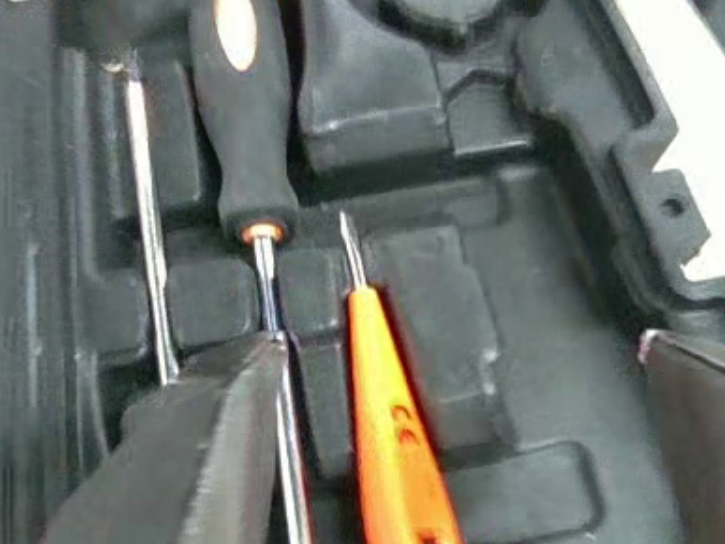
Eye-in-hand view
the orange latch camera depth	Orange latch not found.
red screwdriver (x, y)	(407, 543)
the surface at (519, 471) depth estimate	15.3 cm.
